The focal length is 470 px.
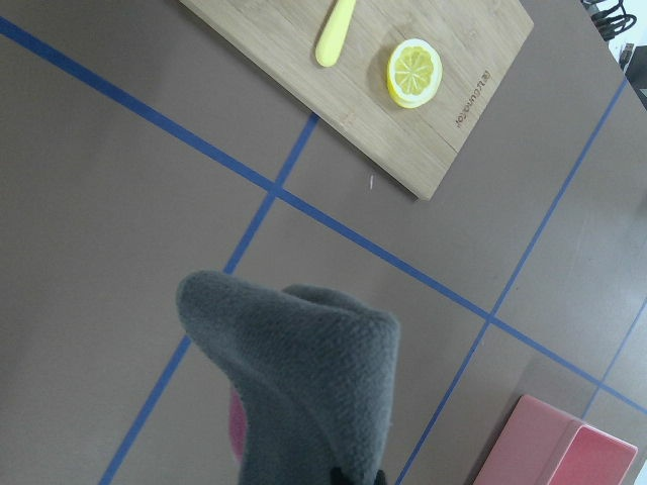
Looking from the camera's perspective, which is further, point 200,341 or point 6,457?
point 6,457

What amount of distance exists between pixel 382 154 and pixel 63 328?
0.33 meters

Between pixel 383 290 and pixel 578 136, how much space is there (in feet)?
1.21

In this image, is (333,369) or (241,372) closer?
(333,369)

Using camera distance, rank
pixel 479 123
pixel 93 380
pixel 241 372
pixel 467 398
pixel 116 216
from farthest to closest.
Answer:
pixel 467 398
pixel 479 123
pixel 93 380
pixel 116 216
pixel 241 372

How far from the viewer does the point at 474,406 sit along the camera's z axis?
0.71 metres

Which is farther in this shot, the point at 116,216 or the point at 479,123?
the point at 479,123

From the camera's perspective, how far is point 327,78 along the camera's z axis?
428 millimetres

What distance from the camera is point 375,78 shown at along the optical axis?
45.3 centimetres

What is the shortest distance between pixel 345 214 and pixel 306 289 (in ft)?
1.04

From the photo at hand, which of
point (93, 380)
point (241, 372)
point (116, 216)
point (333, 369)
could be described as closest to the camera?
point (333, 369)

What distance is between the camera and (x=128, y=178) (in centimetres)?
38.3

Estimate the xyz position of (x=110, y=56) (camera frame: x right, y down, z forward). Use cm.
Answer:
(-16.0, -14.3, 35.3)

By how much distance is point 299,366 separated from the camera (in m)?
0.14

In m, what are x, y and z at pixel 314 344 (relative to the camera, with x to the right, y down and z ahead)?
(-0.003, 0.028, 0.135)

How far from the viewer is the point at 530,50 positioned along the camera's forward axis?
567 millimetres

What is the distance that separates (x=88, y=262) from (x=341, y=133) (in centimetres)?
25.6

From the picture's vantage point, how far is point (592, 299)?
0.80 m

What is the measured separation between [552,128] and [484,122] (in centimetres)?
13.0

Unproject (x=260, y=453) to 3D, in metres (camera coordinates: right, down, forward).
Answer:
(-0.022, 0.072, 0.164)

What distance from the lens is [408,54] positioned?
443mm

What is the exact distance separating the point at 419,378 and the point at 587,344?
1.291 ft

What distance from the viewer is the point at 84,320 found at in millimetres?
395
